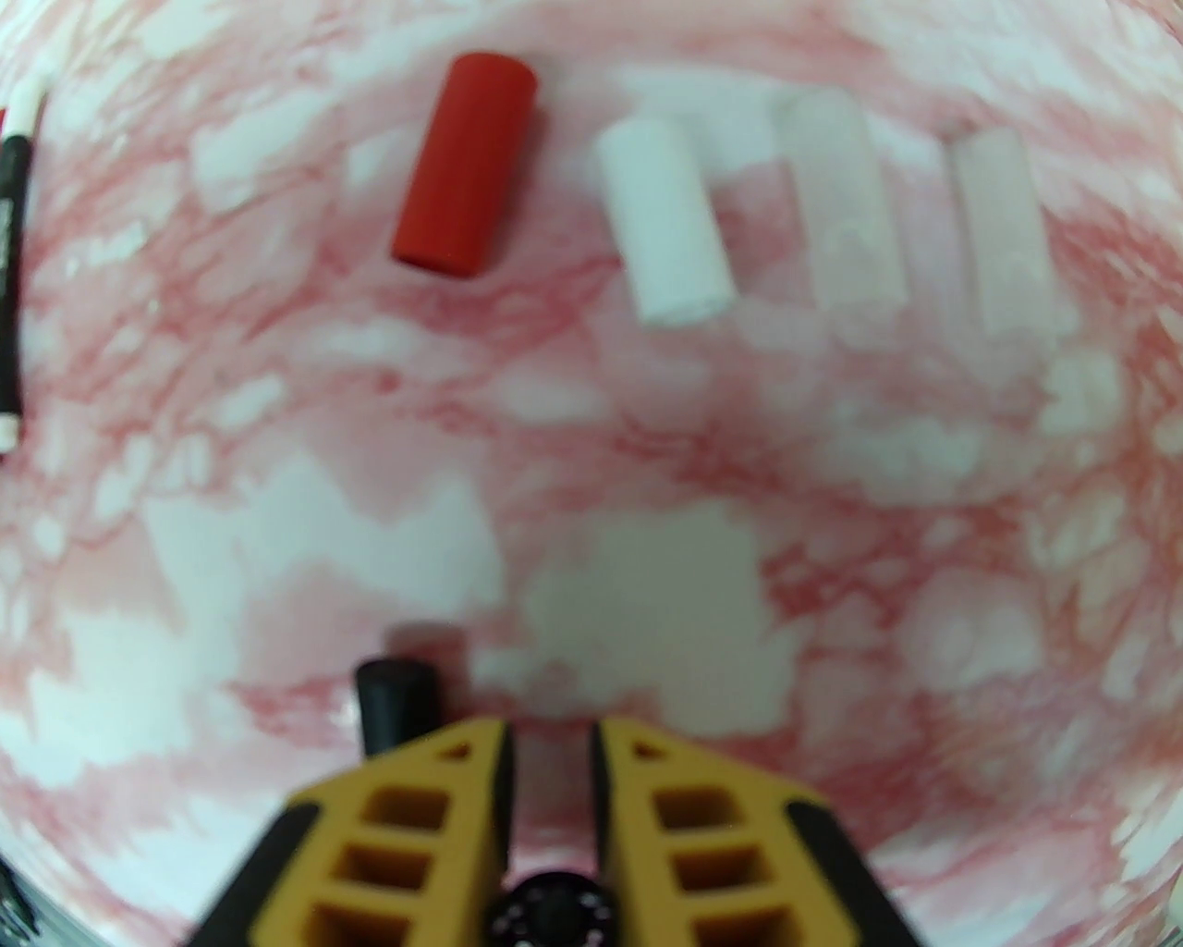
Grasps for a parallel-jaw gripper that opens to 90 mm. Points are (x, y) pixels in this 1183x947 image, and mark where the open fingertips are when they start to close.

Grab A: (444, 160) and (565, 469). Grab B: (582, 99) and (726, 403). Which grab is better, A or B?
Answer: B

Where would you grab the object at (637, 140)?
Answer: [[547, 255], [774, 207]]

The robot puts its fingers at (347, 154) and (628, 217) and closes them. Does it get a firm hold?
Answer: No

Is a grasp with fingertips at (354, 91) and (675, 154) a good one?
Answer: No

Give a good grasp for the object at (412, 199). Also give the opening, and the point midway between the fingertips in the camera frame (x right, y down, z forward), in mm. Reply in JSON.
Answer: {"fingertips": [[463, 405], [486, 3]], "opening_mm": 82, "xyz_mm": [-14, -47, 98]}

